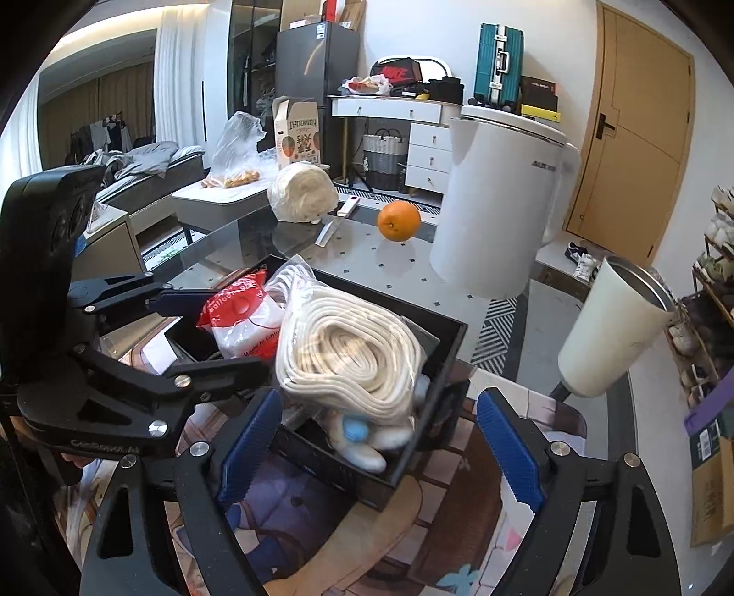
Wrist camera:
What distance is the spot at pixel (426, 526) from the camera at? Answer in a sentence. The spot at pixel (426, 526) lies at roughly 14.5 centimeters from the camera.
Please tell me the depth of the spot at pixel (337, 532) as seen from the camera. Answer in a sentence. Seen from the camera, the spot at pixel (337, 532) lies at a depth of 13.9 centimeters.
distance camera the spot at pixel (503, 369)
Answer in a sentence. The camera is separated from the spot at pixel (503, 369) by 25.2 centimeters.
